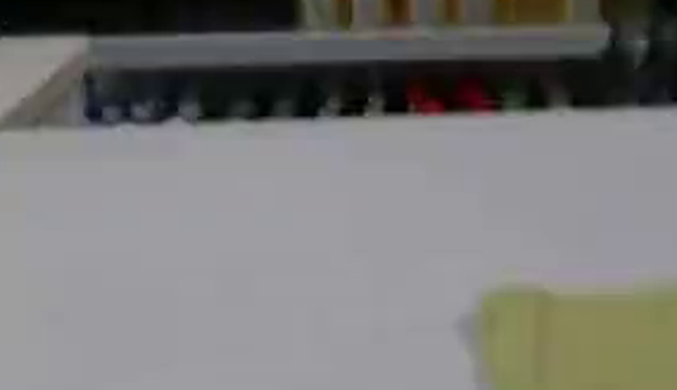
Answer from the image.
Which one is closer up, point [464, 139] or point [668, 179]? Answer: That would be point [668, 179].
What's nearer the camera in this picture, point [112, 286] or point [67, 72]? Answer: Point [112, 286], by the look of it.
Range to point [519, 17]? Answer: The camera is 1.118 m from point [519, 17].
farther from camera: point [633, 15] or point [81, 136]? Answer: It would be point [633, 15].
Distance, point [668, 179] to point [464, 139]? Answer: Estimated: 0.153 m.
